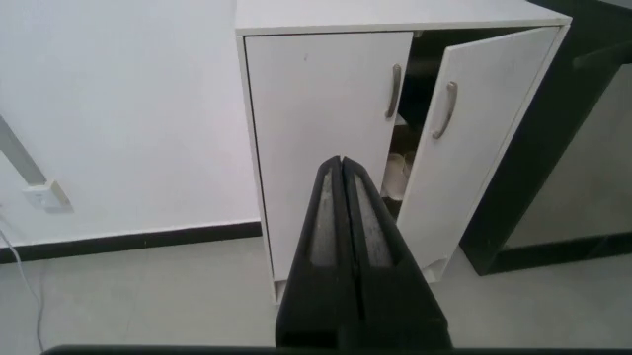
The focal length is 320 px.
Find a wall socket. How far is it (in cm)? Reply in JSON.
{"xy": [44, 195], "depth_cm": 73.1}
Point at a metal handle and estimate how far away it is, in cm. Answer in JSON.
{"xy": [452, 88], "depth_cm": 43.3}
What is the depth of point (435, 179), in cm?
56.5
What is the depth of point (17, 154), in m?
0.666
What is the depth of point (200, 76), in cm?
63.2
